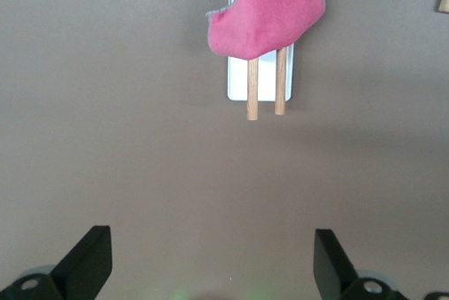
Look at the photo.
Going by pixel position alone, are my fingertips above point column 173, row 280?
yes
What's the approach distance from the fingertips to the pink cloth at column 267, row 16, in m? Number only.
0.286
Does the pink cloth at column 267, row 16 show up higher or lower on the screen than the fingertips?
higher
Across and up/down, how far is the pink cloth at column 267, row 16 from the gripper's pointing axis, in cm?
right by 4.9, up by 16.6
